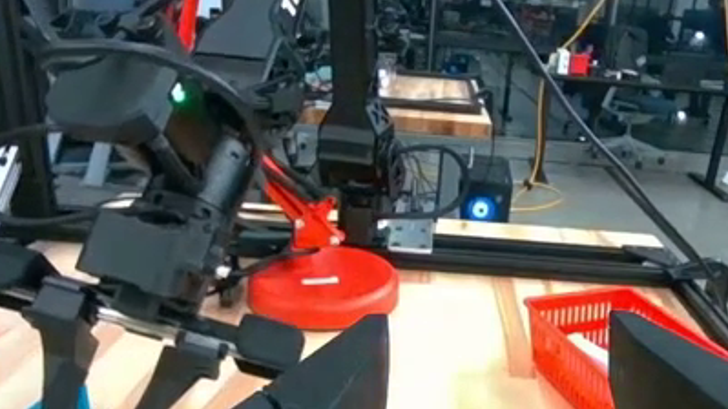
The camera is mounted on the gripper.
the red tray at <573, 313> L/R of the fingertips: right
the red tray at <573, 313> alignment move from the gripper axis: right by 3.6 inches, down by 7.2 inches
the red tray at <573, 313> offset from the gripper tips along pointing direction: 14.5 inches
